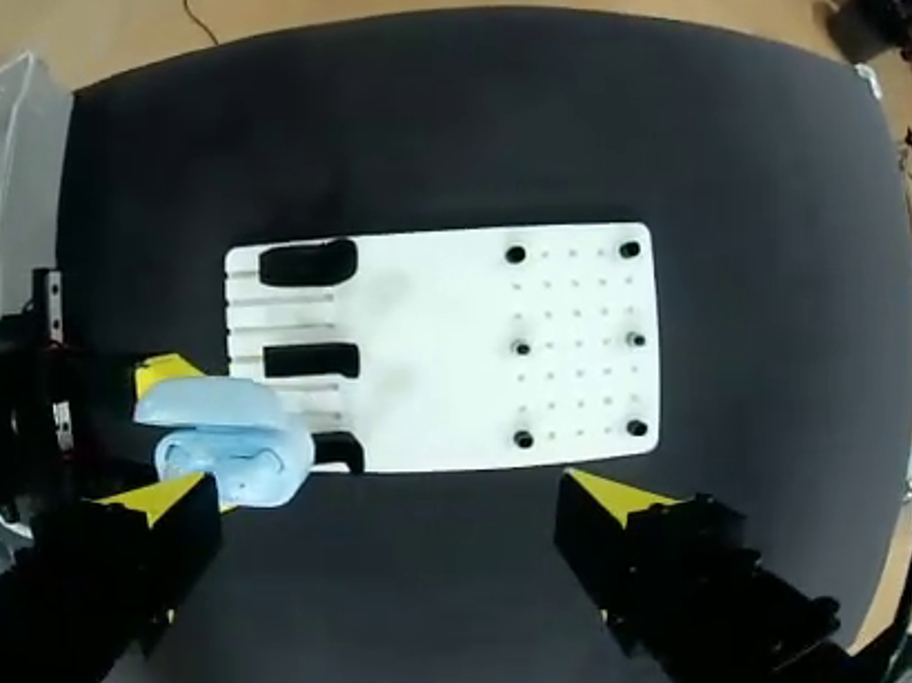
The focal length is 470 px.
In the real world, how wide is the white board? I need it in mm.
157 mm
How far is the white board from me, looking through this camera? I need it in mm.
302 mm
